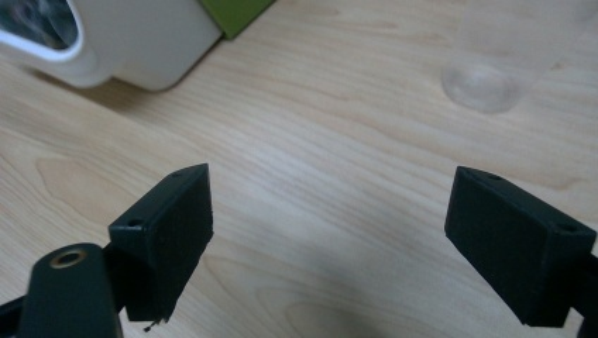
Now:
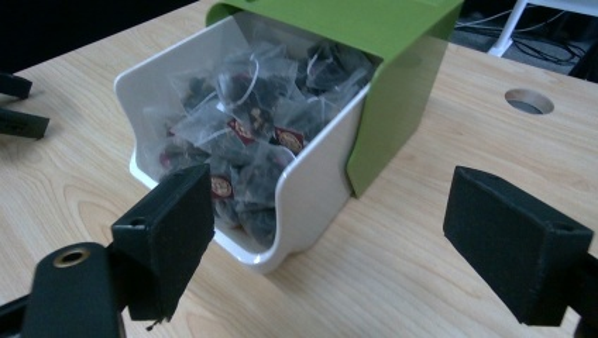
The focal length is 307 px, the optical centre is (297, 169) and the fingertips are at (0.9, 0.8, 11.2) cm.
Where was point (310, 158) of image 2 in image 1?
out of view
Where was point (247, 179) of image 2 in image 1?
out of view
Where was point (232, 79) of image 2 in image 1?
out of view
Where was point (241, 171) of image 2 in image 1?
out of view
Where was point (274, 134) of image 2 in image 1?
out of view
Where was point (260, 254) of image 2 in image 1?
[64, 49]
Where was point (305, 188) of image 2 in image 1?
out of view
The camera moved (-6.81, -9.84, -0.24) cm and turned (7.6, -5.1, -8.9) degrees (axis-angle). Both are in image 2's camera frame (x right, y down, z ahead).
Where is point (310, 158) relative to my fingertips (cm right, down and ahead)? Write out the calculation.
In image 1: out of view, so can't triangulate
Depth ~ 14.6 cm
Right of the camera = (x - centre x) * depth / focal length = (310 - 297) * 14.6 / 307 = 0.6 cm
Down from the camera = (y - centre y) * depth / focal length = (158 - 169) * 14.6 / 307 = -0.5 cm
Offset = (right, down, depth) - fingertips = (0.6, -0.5, 14.6) - (0.9, 0.8, 11.2) = (-0.3, -1.3, 3.4) cm
Between the fingers? no
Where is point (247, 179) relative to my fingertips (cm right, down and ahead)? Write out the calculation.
In image 1: out of view, so can't triangulate
Depth ~ 17.6 cm
Right of the camera = (x - centre x) * depth / focal length = (247 - 297) * 17.6 / 307 = -2.9 cm
Down from the camera = (y - centre y) * depth / focal length = (179 - 169) * 17.6 / 307 = 0.6 cm
Offset = (right, down, depth) - fingertips = (-2.9, 0.6, 17.6) - (0.9, 0.8, 11.2) = (-3.8, -0.2, 6.4) cm
Between the fingers? no
